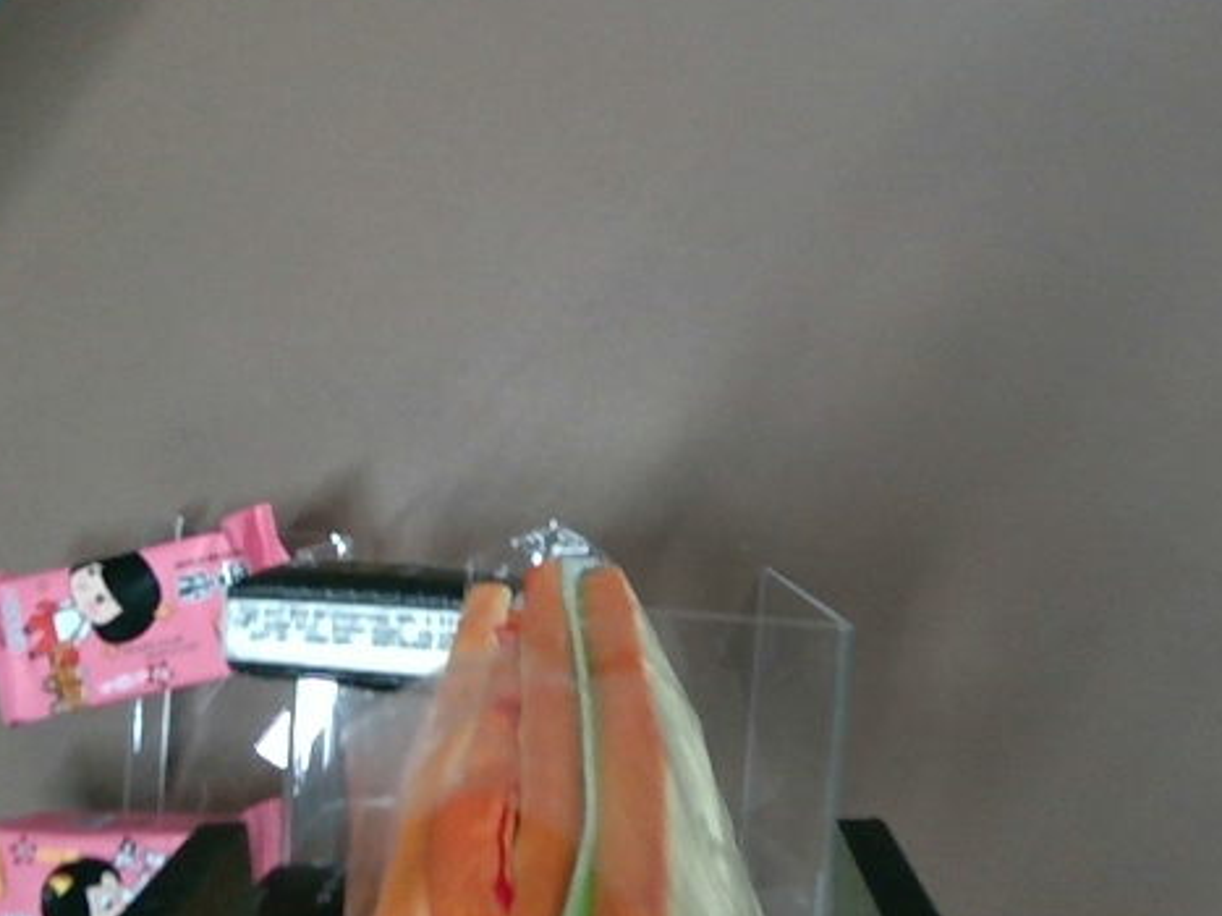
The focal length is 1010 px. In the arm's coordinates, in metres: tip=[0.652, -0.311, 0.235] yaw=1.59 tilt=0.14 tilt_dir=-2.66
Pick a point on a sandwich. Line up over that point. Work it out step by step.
Sandwich: pixel (556, 825)
Spot straight below the gripper: (555, 824)
Gap right in the image: about 0.000 m
Gap up in the image: about -0.001 m
Image right, in the arm's axes = (cos(yaw), sin(yaw)) = (cos(1.59), sin(1.59)) = (-0.019, 1.000)
Image up, in the arm's axes = (-sin(yaw), cos(yaw)) = (-1.000, -0.019)
Move = gap right * image right + gap up * image up = 0.000 * (-0.019, 1.000) + (-0.001) * (-1.000, -0.019) = (0.001, 0.000) m
Target = tip + move = (0.652, -0.311) + (0.001, 0.000) = (0.653, -0.311) m
Length of the move = sqrt(0.001^2 + 0.000^2) = 0.001 m
Already lined up (within 0.02 m)? 0.001 < 0.02, so yes
